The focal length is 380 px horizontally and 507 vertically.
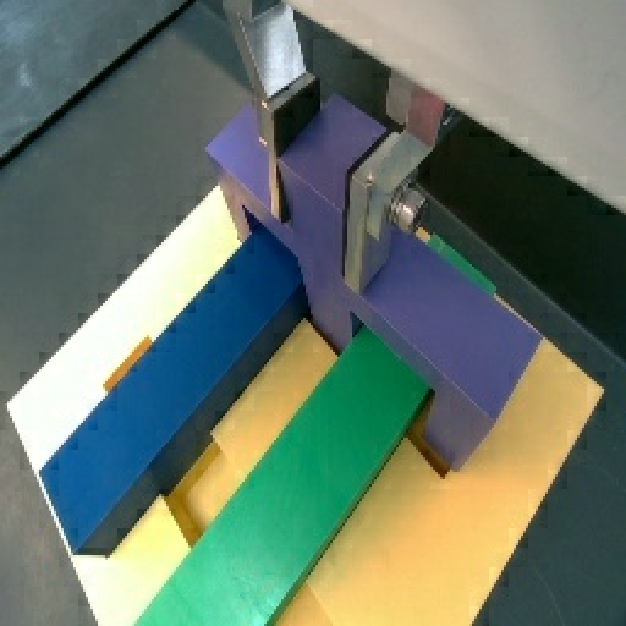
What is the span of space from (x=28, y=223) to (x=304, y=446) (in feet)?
1.061

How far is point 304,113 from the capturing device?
14.2 centimetres

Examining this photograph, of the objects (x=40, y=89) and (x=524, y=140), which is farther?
(x=40, y=89)

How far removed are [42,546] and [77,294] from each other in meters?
0.141

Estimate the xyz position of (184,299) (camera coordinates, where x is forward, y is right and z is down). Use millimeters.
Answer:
(232, -74, -6)

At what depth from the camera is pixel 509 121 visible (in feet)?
0.219

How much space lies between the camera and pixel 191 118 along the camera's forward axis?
0.364m

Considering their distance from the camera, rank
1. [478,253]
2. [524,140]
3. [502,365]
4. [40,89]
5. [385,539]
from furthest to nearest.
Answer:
[40,89]
[478,253]
[385,539]
[502,365]
[524,140]

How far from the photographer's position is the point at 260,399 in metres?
0.203

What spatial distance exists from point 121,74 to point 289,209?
342 millimetres

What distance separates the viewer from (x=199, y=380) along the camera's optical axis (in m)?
0.184

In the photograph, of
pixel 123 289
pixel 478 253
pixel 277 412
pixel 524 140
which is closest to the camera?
pixel 524 140

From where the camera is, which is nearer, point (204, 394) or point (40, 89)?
point (204, 394)

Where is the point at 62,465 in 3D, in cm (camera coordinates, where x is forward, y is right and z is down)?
(17.6, -11.3, 5.4)

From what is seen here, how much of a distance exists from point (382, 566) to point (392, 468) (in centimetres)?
3.3

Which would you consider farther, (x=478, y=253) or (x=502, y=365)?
(x=478, y=253)

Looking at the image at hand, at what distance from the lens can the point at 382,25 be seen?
0.245 feet

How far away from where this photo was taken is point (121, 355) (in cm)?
22.3

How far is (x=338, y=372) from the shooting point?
0.579 feet

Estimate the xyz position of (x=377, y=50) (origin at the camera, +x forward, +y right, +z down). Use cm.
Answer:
(7.9, 1.5, -4.1)

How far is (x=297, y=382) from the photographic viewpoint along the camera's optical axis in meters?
0.204

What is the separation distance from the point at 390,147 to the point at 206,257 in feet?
0.500

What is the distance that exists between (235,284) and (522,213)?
0.190 meters
